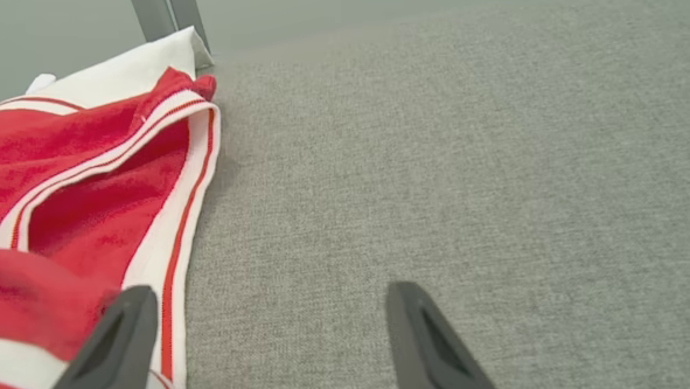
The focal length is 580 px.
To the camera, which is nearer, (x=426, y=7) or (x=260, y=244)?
(x=260, y=244)

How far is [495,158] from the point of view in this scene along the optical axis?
9.36 inches

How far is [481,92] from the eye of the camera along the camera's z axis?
28.2cm

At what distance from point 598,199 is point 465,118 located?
7.0 centimetres

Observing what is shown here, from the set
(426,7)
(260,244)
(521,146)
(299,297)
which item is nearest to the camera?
(299,297)

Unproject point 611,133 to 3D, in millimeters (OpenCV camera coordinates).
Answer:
(100, -22, 243)

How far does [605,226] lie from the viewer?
20.3cm

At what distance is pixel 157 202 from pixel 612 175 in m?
0.171

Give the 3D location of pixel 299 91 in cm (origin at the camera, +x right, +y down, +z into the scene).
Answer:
(-2.4, -5.3, 30.8)

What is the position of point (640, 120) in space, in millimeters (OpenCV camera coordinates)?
(114, -28, 249)

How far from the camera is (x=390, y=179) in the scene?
234 mm

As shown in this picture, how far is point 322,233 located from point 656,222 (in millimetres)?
108

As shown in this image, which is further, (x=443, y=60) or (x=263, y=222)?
(x=443, y=60)

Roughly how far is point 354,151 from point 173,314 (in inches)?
4.26

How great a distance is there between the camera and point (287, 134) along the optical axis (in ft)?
0.886

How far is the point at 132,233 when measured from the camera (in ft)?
0.713

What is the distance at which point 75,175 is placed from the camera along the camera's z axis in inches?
8.86

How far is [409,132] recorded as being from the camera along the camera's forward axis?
259 mm

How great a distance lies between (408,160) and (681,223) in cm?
9.4

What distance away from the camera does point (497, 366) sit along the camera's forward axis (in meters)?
0.164

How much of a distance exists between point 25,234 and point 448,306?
0.154 m

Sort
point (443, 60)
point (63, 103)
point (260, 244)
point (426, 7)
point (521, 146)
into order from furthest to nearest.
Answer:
point (426, 7)
point (443, 60)
point (63, 103)
point (521, 146)
point (260, 244)

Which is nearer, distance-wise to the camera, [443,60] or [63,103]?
[63,103]
